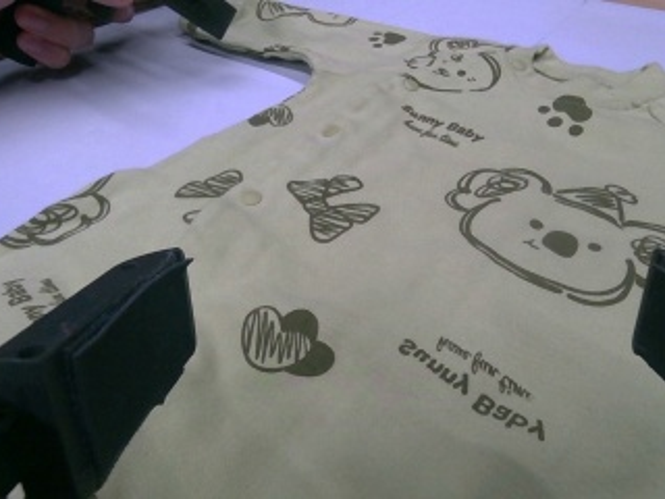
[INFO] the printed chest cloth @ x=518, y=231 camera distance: 17.4 cm
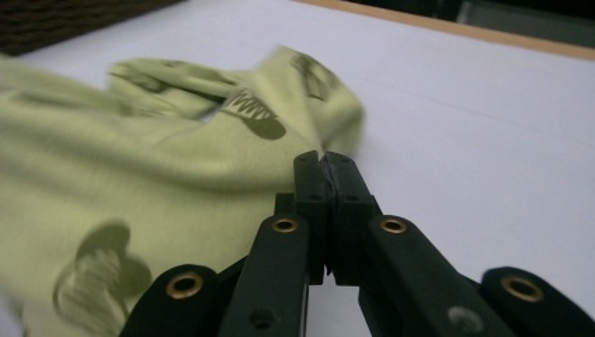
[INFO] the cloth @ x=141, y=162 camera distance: 12.4 cm
